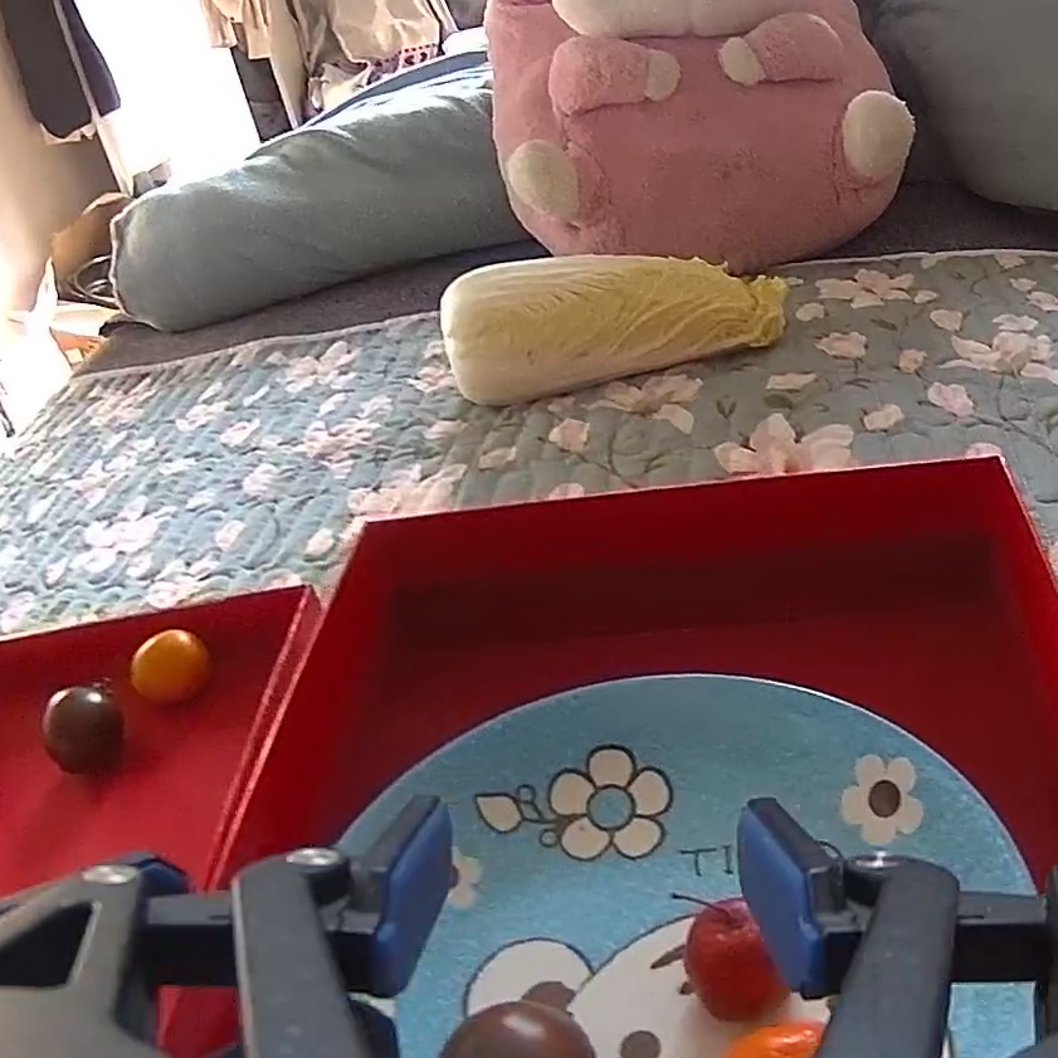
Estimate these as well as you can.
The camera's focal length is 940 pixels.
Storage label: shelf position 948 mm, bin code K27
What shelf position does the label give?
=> 948 mm
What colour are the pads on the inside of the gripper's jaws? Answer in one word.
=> Blue
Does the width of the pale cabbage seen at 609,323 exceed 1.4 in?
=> yep
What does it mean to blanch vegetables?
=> Boil briefly, then cool in ice water
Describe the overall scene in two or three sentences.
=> A gripper with two padded jaws reaches over a patterned round plate in an open box, with a few small round fruits or vegetables on the plate and in a second box beside it. Behind them, a long leafy vegetable lies on a floral quilted cover. A plush toy and cushions sit further back, and clothes hang near a bright window or doorway.
